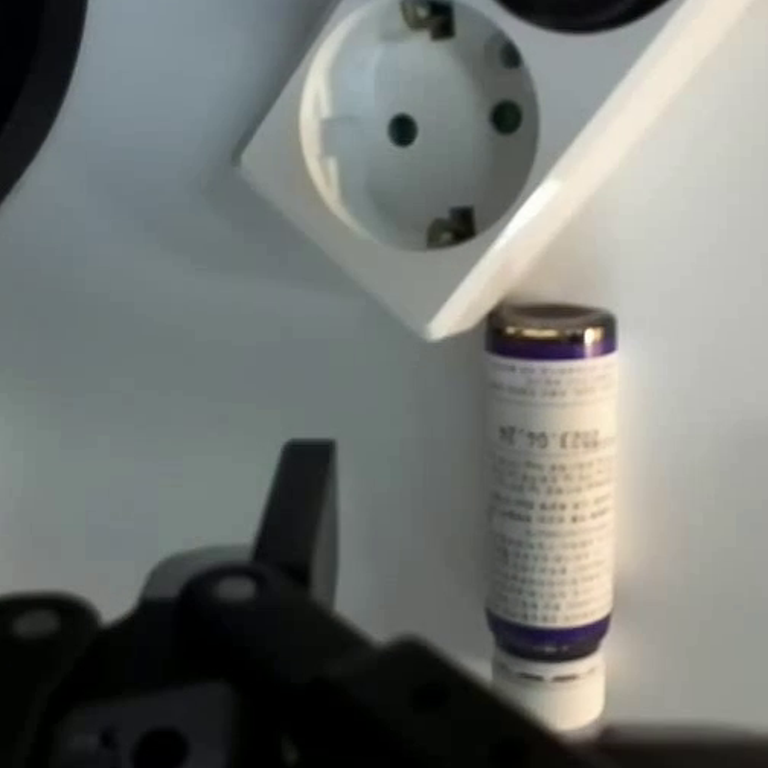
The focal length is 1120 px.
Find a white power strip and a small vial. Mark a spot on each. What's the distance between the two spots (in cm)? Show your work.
White power strip: at (457, 115), depth ≈ 18.9 cm
Small vial: at (552, 340), depth ≈ 19.3 cm
Difference in the image plane ≈ 4.1 cm
Depth difference = 19.3 - 18.9 = 0.4 cm
Total distance = √(difference in the image plane² + depth difference²) = √(4.1² + 0.4²) = 4.1 cm
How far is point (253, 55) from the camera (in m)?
0.223
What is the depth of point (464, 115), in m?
0.188
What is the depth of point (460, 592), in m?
0.230
